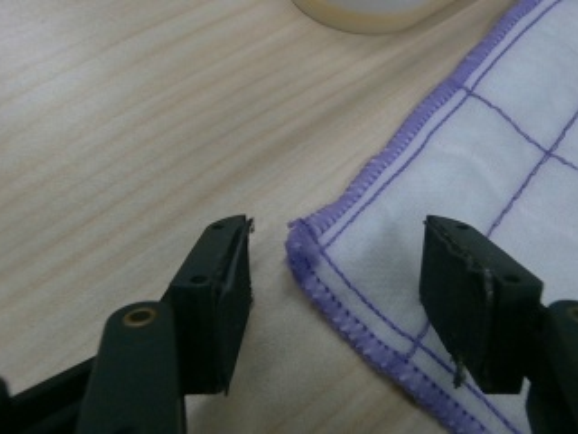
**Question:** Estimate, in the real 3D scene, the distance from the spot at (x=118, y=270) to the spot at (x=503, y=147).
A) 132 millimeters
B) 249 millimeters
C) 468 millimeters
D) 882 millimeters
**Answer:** A) 132 millimeters

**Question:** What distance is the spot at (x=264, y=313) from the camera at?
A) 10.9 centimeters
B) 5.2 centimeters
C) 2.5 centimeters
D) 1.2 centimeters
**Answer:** A) 10.9 centimeters

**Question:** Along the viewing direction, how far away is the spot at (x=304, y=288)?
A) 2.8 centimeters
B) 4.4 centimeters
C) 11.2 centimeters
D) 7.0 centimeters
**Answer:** C) 11.2 centimeters

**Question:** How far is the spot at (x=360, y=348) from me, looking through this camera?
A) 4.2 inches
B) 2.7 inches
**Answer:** A) 4.2 inches

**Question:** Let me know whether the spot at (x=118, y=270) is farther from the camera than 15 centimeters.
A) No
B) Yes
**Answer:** A) No

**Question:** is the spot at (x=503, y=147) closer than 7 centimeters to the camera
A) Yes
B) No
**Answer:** B) No

